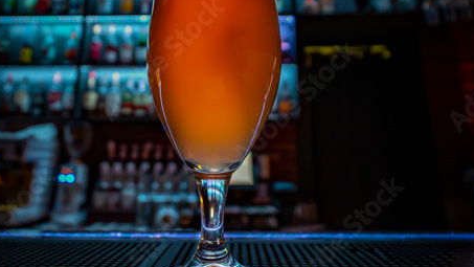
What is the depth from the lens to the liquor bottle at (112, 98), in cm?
312.5
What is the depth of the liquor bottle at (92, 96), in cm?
312.1
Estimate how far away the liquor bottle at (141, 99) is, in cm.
312.7
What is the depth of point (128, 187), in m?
2.78
